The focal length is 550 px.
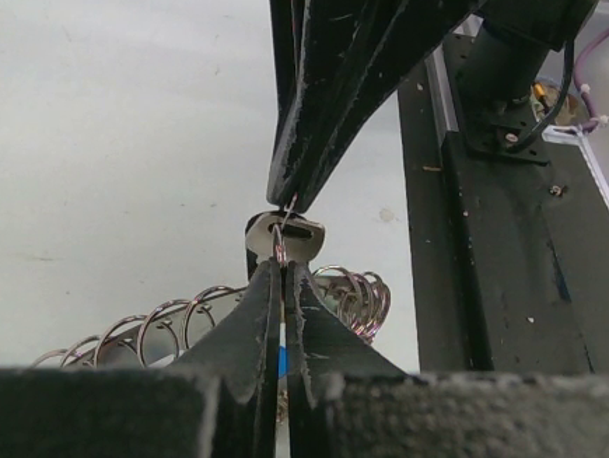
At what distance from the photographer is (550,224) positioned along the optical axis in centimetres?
40.3

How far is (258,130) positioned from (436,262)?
0.565 ft

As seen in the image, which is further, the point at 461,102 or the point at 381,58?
the point at 461,102

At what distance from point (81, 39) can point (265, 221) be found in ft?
1.327

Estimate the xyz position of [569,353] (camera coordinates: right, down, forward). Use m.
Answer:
(0.156, 0.073, 0.329)

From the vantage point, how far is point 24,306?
11.64 inches

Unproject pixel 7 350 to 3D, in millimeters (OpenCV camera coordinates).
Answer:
(-152, 62, 276)

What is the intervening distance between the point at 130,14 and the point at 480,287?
1.373 feet

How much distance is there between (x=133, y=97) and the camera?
0.439 meters

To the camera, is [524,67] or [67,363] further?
[524,67]

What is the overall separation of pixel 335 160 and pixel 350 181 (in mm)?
260

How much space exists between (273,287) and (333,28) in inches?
2.45

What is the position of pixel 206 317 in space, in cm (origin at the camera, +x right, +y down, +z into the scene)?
(-5.5, 4.9, 30.8)

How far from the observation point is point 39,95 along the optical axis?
0.421 metres

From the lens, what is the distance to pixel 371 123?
0.468m

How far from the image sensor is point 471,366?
32.5 centimetres

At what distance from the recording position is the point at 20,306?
0.295 meters

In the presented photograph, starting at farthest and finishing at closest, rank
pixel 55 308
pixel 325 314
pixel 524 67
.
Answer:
pixel 524 67
pixel 55 308
pixel 325 314

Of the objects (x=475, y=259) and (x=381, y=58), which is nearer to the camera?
(x=381, y=58)

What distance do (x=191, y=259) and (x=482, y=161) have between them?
0.816 ft

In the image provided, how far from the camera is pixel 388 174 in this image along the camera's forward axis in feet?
1.395

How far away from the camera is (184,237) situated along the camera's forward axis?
1.142ft

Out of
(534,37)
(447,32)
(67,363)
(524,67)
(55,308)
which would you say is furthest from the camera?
(524,67)
